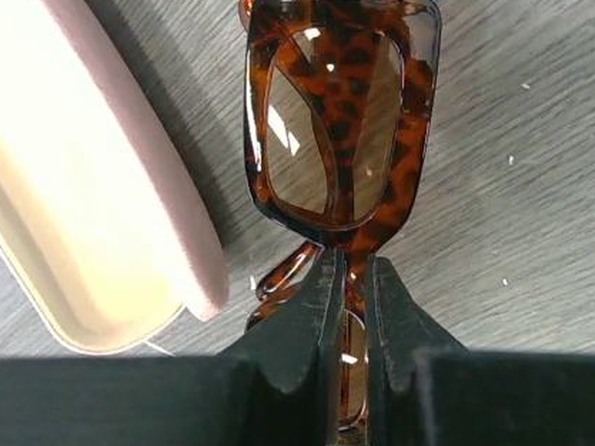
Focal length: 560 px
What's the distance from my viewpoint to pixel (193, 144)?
The depth is 23 centimetres.

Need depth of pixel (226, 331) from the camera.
The depth is 27 centimetres.

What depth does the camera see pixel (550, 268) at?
Pixel (550, 268) sits about 18 centimetres away.

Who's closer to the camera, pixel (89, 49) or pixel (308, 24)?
Pixel (308, 24) is closest.

